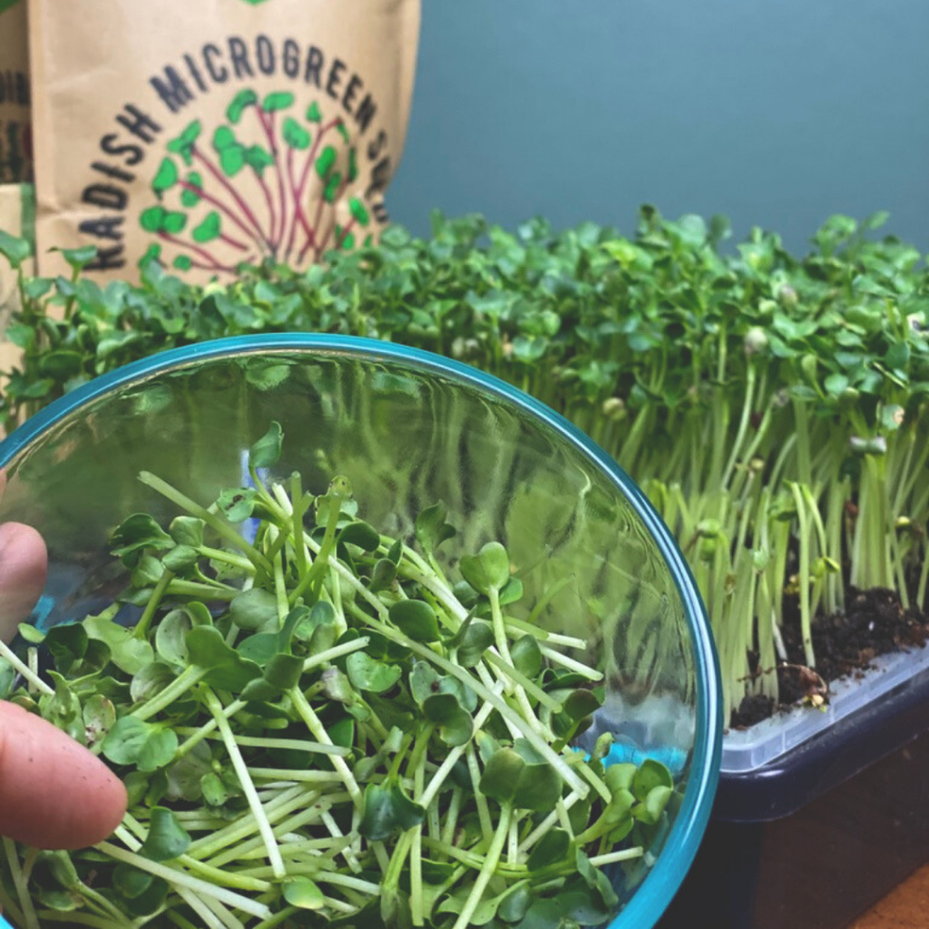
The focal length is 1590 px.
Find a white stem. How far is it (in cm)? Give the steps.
Location: (246, 785)
Edges: (209, 690), (283, 876)
Apparent span = sqrt((283 - 209)^2 + (876 - 690)^2) = 200 px
Physical span ≈ 3.8 cm
Distance = focal length * physical span / apparent span = 1590 * 3.8 / 200 = 30.2 cm
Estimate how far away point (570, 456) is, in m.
0.342
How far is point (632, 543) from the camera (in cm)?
33.6
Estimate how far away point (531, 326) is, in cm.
43.6
